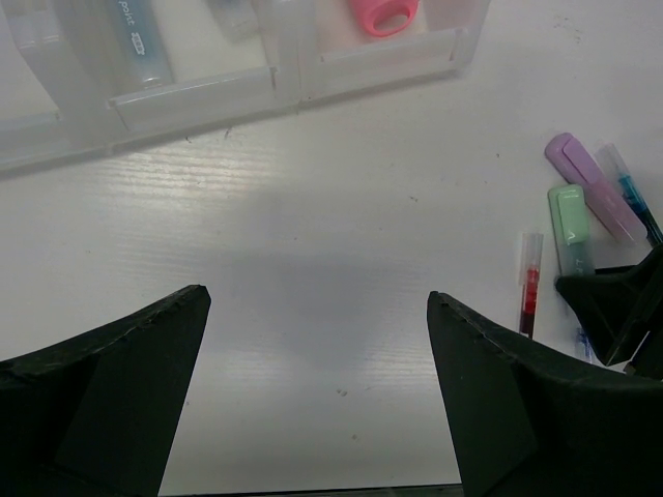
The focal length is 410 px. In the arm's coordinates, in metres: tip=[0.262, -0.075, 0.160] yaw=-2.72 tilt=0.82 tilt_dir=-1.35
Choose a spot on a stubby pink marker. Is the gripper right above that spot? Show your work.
Stubby pink marker: pixel (380, 18)
Where the gripper would land: (281, 258)
Offset right in the image: about 0.062 m
Offset up in the image: about 0.157 m
Image right, in the arm's axes = (cos(yaw), sin(yaw)) = (cos(-2.72), sin(-2.72)) = (-0.912, -0.409)
Image up, in the arm's axes = (-sin(yaw), cos(yaw)) = (0.409, -0.912)
Move = offset right * image right + offset up * image up = 0.062 * (-0.912, -0.409) + 0.157 * (0.409, -0.912) = (0.008, -0.169) m
Goal = tip + move = (0.262, -0.075) + (0.008, -0.169) = (0.270, -0.244) m
Length of the move = sqrt(0.008^2 + (-0.169)^2) = 0.169 m
Lined up (within 0.02 m)? 0.169 >= 0.02, so no
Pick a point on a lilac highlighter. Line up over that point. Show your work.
Lilac highlighter: pixel (567, 154)
Where the gripper would land: (281, 258)
Offset right in the image: about 0.219 m
Offset up in the image: about 0.078 m
Image right, in the arm's axes = (cos(yaw), sin(yaw)) = (cos(-2.72), sin(-2.72)) = (-0.912, -0.409)
Image up, in the arm's axes = (-sin(yaw), cos(yaw)) = (0.409, -0.912)
Move = offset right * image right + offset up * image up = 0.219 * (-0.912, -0.409) + 0.078 * (0.409, -0.912) = (-0.168, -0.161) m
Goal = tip + move = (0.262, -0.075) + (-0.168, -0.161) = (0.094, -0.236) m
Length of the move = sqrt((-0.168)^2 + (-0.161)^2) = 0.233 m
Lined up already (within 0.02 m)? 0.233 >= 0.02, so no
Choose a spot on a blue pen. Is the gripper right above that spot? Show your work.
Blue pen: pixel (608, 157)
Where the gripper would land: (281, 258)
Offset right in the image: about 0.270 m
Offset up in the image: about 0.079 m
Image right, in the arm's axes = (cos(yaw), sin(yaw)) = (cos(-2.72), sin(-2.72)) = (-0.912, -0.409)
Image up, in the arm's axes = (-sin(yaw), cos(yaw)) = (0.409, -0.912)
Move = offset right * image right + offset up * image up = 0.270 * (-0.912, -0.409) + 0.079 * (0.409, -0.912) = (-0.214, -0.182) m
Goal = tip + move = (0.262, -0.075) + (-0.214, -0.182) = (0.048, -0.257) m
Length of the move = sqrt((-0.214)^2 + (-0.182)^2) = 0.281 m
Lined up (within 0.02 m)? 0.281 >= 0.02, so no
